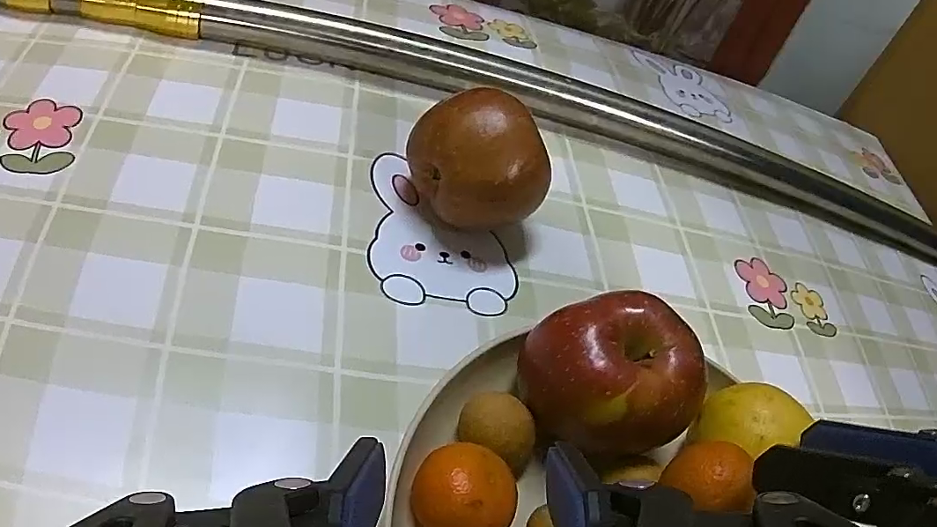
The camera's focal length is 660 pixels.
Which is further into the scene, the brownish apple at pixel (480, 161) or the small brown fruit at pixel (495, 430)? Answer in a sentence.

Checking the brownish apple at pixel (480, 161) against the small brown fruit at pixel (495, 430), the farther from the camera turns out to be the brownish apple.

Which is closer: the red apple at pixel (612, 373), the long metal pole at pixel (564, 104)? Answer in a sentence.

Of the red apple at pixel (612, 373) and the long metal pole at pixel (564, 104), nearest the camera position is the red apple.

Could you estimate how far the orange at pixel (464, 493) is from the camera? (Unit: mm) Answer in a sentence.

The orange at pixel (464, 493) has a depth from the camera of 199 mm.

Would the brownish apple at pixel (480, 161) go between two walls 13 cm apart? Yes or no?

yes

